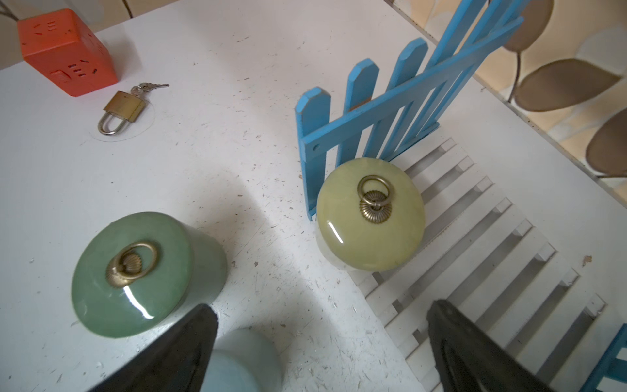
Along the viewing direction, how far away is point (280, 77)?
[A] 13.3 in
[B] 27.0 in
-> [A]
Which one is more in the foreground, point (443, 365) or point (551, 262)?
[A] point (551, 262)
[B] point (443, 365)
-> [B]
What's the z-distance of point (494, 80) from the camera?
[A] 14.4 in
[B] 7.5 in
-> [A]
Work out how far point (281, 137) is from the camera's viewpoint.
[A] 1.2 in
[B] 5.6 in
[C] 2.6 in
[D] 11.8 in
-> [D]
